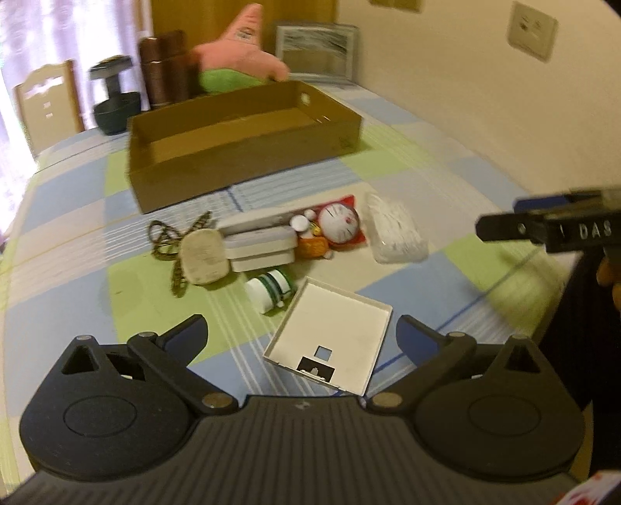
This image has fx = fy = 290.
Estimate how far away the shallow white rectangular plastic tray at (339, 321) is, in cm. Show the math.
Real size: about 8.8 cm
Opposite edges: (283, 319), (379, 353)
Size in pixels = sqrt((379 - 283)^2 + (353 - 319)^2) = 102 px
Distance = focal length * real size / size in pixels = 290 * 8.8 / 102 = 25.0 cm
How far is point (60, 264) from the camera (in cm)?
26.8
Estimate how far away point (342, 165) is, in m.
0.420
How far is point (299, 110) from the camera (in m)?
0.552
